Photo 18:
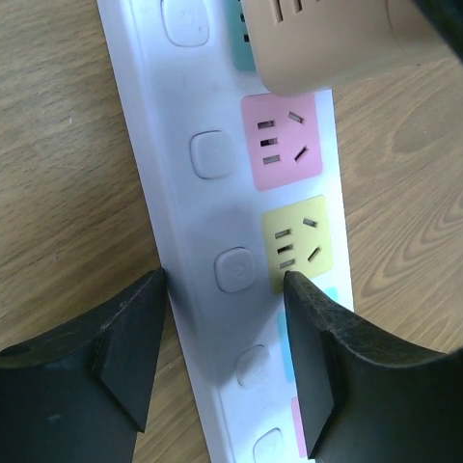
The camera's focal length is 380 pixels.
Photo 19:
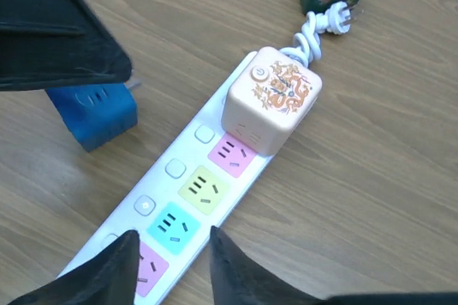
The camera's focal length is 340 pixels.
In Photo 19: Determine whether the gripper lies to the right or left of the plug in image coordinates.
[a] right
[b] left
a
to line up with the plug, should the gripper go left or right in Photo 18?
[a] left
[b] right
b
